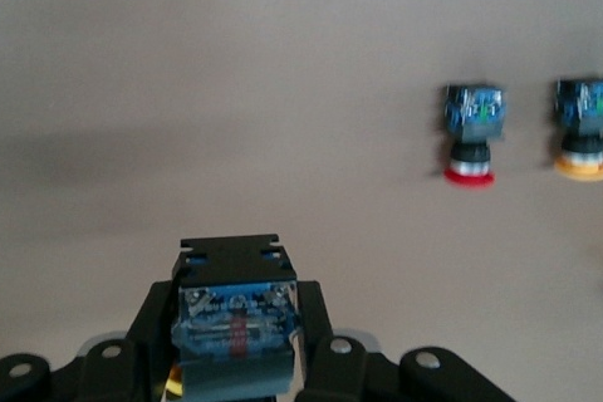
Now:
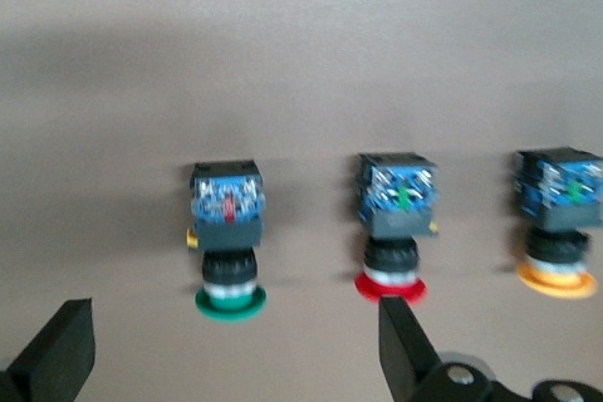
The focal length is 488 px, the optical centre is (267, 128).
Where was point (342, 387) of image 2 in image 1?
[428, 253]
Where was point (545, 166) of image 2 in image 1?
[580, 90]
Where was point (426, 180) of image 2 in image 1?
[498, 100]
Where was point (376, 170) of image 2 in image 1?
[465, 94]
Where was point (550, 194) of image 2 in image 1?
[582, 109]
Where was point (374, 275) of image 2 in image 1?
[459, 169]
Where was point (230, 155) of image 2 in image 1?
[358, 89]
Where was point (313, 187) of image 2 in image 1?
[414, 110]
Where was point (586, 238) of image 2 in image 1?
out of view
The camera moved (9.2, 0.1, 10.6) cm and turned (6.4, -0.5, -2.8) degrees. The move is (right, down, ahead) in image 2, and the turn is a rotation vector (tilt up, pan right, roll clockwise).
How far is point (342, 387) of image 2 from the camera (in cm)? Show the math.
Match in image 1: (428, 253)
Lens distortion: small
Without the rotation = (428, 253) rotated by (-6.4, 0.5, 2.8) degrees = (431, 322)
Parallax in x = 431 - 342 = 89 px
Pixels from centre = 431 - 267 = 164 px
Depth = (focal length × move right - pixels from centre × move ahead) / parallax = (488 × 9.2 - 164 × 10.6) / 89 = (4489.6 - 1738.4) / 89 = 2751.2 / 89 = 30.9 cm
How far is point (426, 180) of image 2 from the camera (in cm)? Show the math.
Match in image 1: (498, 100)
Lens distortion: small
Without the rotation = (498, 100) rotated by (-6.4, 0.5, 2.8) degrees = (503, 166)
Parallax in x = 503 - 426 = 77 px
Pixels from centre = 503 - 267 = 236 px
Depth = (focal length × move right - pixels from centre × move ahead) / parallax = (488 × 9.2 - 236 × 10.6) / 77 = (4489.6 - 2501.6) / 77 = 1988 / 77 = 25.8 cm
